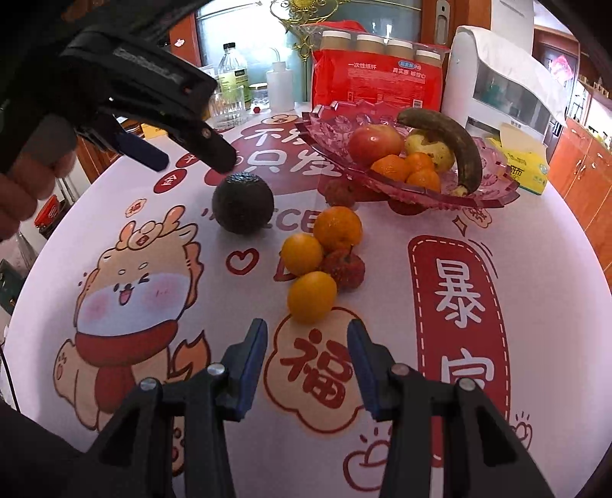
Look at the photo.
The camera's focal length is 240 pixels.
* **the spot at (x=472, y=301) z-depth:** 0.17 m
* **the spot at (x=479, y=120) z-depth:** 0.30 m
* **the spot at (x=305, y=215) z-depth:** 0.23 m
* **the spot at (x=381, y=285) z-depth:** 0.18 m
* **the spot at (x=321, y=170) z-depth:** 0.29 m
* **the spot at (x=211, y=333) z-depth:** 0.16 m
